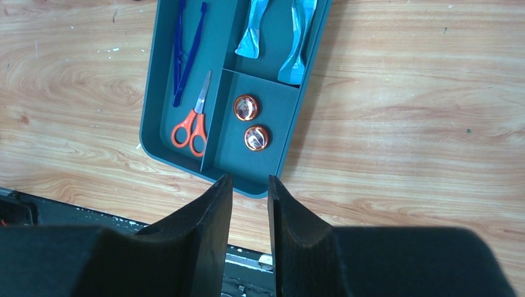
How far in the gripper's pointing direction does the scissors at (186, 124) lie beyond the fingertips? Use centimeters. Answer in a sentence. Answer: Projected onto the approach axis, the distance from the fingertips to the scissors at (186, 124) comes to 12.3 cm.
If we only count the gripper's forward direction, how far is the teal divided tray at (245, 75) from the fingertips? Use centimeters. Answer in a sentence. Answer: In the gripper's forward direction, the gap from the tips to the teal divided tray measures 13.9 cm.
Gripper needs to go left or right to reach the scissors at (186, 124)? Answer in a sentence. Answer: With the gripper as reference, the scissors at (186, 124) sit to the left.
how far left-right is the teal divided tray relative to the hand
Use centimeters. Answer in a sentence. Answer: The lateral shift required before the jaws line up with the teal divided tray is 0.9 cm left.
